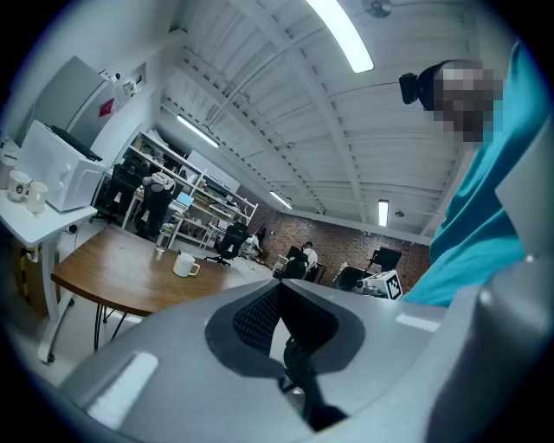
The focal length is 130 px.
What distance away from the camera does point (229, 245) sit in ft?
10.06

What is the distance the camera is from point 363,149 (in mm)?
2089

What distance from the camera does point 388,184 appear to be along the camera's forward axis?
246.0 cm

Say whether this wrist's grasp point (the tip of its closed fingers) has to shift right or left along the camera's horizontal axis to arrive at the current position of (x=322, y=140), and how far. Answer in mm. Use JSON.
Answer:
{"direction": "right", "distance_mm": 907}

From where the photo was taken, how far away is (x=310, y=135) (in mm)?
2415

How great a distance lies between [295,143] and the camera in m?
2.78

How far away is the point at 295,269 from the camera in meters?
3.11

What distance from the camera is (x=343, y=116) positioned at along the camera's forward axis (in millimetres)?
1728

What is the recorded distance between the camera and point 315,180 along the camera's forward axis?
3.68 m

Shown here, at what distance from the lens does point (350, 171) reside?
252.0 cm

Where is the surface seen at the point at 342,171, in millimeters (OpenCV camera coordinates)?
(1559, -1165, 2901)

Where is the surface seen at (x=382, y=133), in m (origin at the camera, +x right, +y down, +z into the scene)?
(1.760, -1.458, 1.627)

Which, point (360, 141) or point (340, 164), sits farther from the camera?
point (340, 164)

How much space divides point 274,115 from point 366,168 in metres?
2.26

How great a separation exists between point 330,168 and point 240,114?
2495 millimetres

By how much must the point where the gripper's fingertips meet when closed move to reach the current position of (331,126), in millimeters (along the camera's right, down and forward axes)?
(876, -1613, 1728)

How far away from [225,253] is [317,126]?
345.2 cm

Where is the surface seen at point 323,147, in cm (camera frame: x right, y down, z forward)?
(97.5, -156.6, 255.0)

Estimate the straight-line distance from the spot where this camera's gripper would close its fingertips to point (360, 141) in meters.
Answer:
2.85

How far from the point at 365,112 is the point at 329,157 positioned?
4.292 feet

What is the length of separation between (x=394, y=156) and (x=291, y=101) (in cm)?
216.7

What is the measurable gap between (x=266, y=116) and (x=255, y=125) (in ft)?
1.42

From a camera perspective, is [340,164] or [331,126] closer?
[331,126]
